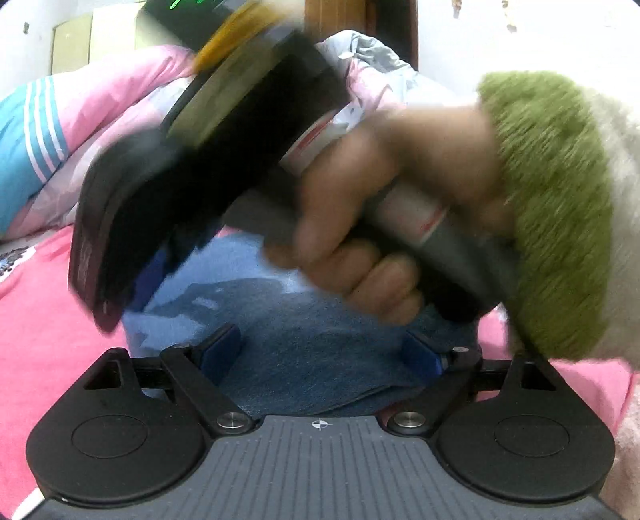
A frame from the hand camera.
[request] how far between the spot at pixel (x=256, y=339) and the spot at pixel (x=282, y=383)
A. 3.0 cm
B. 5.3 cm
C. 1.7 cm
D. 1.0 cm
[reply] A
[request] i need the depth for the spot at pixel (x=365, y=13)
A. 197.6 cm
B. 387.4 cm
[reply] A
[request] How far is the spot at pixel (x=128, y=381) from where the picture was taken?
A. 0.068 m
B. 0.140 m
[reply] A
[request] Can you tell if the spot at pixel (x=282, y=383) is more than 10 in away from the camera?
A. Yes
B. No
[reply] B
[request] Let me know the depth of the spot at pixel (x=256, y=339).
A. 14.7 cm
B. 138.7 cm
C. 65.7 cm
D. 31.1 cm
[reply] A
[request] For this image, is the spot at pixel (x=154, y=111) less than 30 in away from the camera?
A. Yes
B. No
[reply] A
